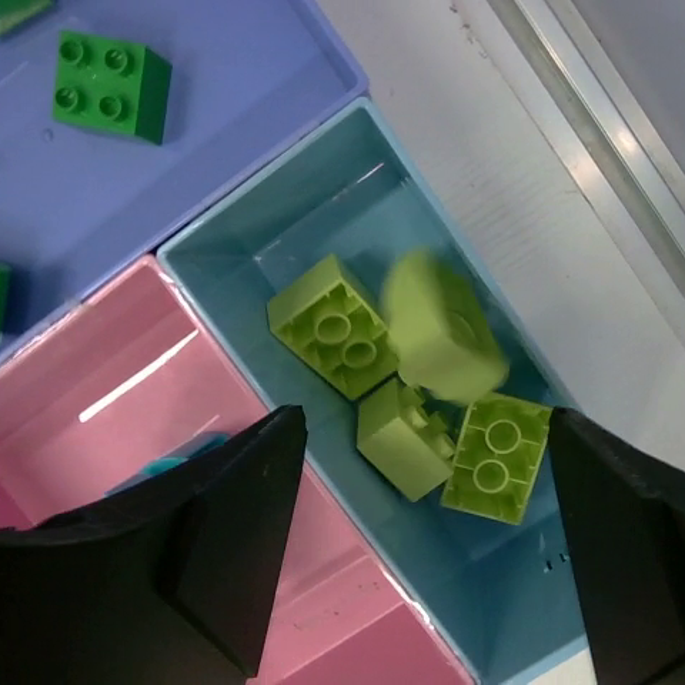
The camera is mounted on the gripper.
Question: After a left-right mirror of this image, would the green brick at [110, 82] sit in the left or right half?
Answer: Right

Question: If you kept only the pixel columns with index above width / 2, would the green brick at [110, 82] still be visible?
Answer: No

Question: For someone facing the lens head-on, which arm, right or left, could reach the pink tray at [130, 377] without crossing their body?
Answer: Right

